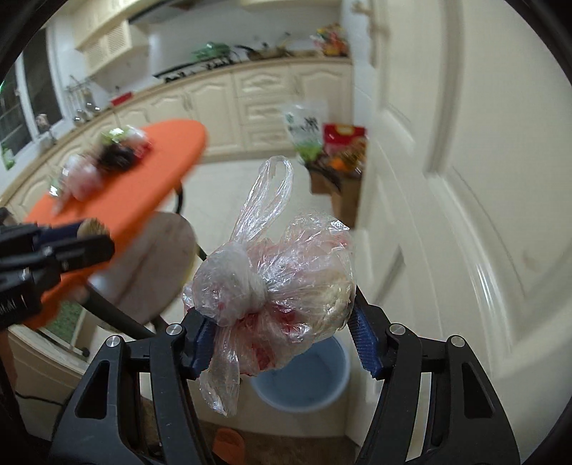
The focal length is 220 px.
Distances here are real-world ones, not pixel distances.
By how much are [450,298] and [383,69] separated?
0.472 meters

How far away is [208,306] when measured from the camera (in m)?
0.081

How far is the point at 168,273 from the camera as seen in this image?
1.375 ft

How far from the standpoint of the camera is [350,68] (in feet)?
3.614

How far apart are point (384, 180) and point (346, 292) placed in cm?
44.7

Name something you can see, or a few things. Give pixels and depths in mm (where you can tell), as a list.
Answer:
- white panelled door (464,178): 162 mm
- knotted clear plastic bag (275,282)

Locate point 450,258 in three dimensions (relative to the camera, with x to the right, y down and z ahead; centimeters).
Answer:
(17.4, 3.0, 18.0)

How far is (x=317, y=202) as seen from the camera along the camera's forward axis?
49.26 inches

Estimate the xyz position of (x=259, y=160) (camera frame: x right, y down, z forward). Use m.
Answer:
(-0.196, -0.540, 1.670)

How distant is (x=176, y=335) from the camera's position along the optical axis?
6.7 centimetres

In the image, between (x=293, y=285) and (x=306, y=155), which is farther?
(x=306, y=155)

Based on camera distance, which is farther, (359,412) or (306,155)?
(306,155)

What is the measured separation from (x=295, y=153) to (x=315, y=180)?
18.89 inches

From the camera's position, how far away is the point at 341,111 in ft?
4.364

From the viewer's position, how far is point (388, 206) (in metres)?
0.447

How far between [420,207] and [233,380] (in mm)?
302

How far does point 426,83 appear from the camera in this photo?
0.199 meters

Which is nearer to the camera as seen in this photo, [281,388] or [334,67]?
[281,388]
